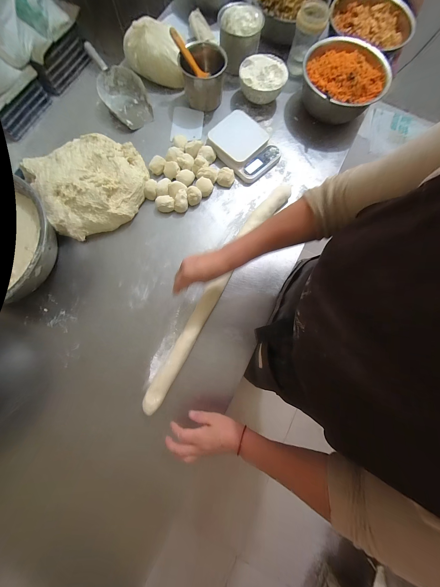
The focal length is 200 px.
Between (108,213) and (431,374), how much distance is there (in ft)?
2.069

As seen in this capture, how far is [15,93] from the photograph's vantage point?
58.34 inches

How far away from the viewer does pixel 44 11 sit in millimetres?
1435

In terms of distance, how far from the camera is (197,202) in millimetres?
562

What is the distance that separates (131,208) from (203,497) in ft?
5.790

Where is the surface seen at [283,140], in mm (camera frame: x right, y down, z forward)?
(198, -479, 627)

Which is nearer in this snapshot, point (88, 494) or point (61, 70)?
point (88, 494)

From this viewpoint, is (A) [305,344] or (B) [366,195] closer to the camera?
(A) [305,344]

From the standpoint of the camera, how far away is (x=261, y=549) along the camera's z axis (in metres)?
1.144

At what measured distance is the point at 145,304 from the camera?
1.694 ft

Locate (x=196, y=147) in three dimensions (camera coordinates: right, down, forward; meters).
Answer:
(-0.068, -0.426, 0.588)

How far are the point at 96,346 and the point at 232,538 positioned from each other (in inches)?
59.75

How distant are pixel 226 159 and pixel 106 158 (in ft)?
1.043

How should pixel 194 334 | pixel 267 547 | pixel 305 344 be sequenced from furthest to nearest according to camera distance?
pixel 267 547
pixel 194 334
pixel 305 344

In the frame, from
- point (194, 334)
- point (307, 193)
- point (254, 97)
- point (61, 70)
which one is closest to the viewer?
point (307, 193)

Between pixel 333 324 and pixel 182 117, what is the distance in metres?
0.773

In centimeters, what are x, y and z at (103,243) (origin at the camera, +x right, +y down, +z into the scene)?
(-31.5, -13.6, 54.2)

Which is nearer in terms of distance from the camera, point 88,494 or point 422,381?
point 422,381

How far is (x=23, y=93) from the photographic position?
1.512 metres

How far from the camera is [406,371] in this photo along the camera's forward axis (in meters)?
0.152

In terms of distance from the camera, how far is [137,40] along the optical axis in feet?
1.972

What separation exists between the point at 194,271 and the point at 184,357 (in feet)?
0.713

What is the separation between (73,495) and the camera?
0.857 metres
